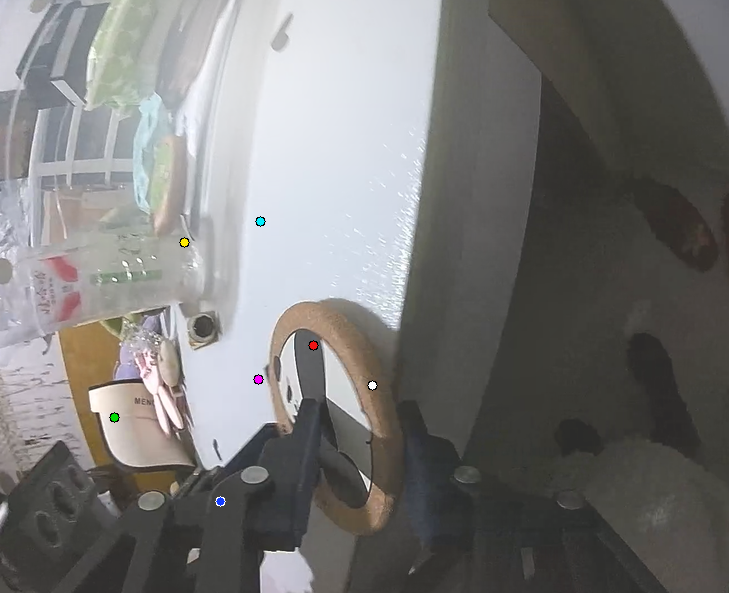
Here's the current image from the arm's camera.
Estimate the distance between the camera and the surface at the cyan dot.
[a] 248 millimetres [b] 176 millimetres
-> [b] 176 millimetres
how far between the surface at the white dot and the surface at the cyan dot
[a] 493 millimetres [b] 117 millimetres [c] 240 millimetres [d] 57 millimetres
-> [b] 117 millimetres
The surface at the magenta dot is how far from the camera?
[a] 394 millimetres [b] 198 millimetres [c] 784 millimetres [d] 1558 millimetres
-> [b] 198 millimetres
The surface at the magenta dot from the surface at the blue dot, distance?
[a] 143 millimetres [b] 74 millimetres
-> [a] 143 millimetres
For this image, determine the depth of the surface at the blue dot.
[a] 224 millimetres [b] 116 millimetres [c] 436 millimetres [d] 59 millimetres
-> [d] 59 millimetres
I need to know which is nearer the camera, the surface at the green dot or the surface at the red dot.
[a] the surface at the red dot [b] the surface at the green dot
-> [a] the surface at the red dot
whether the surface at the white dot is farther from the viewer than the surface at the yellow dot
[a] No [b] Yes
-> [a] No
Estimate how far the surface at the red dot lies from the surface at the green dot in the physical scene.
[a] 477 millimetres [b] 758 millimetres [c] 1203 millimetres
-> [a] 477 millimetres
